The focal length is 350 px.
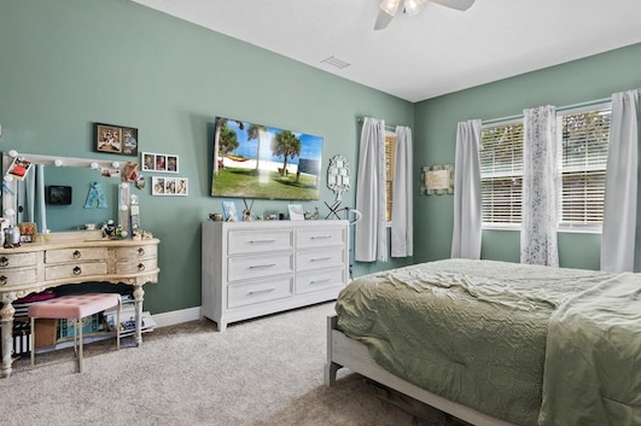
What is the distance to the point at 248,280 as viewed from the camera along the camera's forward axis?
3.30m

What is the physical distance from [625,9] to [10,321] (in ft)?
17.3

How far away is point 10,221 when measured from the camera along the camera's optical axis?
255cm

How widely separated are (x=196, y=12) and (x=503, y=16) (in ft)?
9.18

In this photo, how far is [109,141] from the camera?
297 cm

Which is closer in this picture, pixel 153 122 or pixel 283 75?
pixel 153 122

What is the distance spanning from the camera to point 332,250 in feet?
13.1

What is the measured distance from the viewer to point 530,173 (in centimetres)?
411

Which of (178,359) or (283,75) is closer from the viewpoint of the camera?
(178,359)

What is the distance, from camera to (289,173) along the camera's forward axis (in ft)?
13.2

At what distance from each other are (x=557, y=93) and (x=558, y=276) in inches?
111

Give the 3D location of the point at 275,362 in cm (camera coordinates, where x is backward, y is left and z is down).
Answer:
(-249, 31, 107)

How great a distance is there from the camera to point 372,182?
4.79m

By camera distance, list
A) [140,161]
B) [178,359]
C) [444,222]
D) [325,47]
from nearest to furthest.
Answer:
[178,359] → [140,161] → [325,47] → [444,222]

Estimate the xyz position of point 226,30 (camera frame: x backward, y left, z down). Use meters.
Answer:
(-3.53, 0.94, -1.85)

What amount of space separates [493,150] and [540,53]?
1270 mm

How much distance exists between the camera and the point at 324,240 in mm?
3914

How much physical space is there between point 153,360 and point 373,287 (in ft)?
5.66

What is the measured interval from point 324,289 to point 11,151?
294 cm

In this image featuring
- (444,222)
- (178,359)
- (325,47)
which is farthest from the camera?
(444,222)

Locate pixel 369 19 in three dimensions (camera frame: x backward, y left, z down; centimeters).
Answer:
(-322, -47, -181)

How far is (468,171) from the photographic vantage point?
4.69 metres
